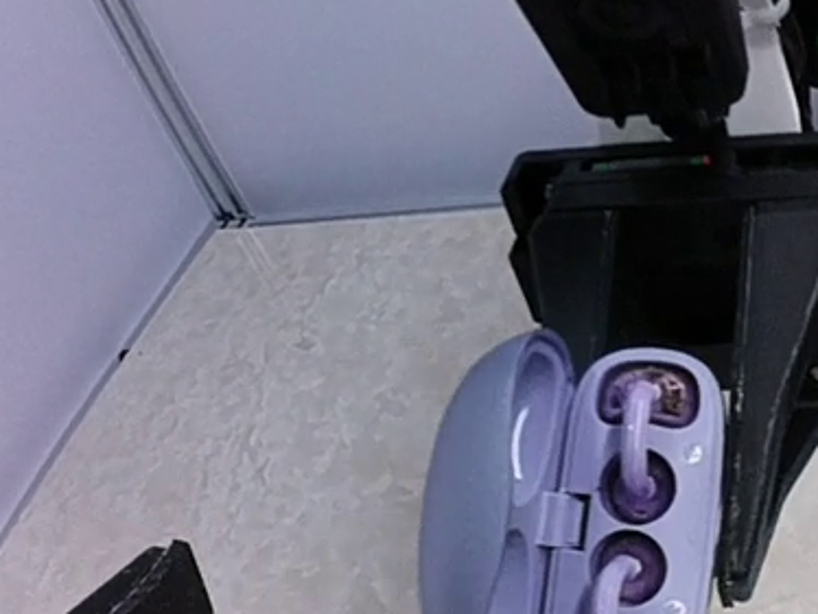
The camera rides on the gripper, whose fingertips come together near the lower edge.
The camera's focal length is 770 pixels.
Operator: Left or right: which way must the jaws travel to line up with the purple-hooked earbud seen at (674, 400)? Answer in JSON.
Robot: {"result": "right"}
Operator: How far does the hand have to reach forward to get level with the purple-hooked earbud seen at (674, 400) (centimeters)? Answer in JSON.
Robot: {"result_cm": 3.7}
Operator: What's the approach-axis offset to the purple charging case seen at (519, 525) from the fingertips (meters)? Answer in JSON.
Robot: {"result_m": 0.020}
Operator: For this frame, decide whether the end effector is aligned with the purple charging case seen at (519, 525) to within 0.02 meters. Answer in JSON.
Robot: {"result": true}
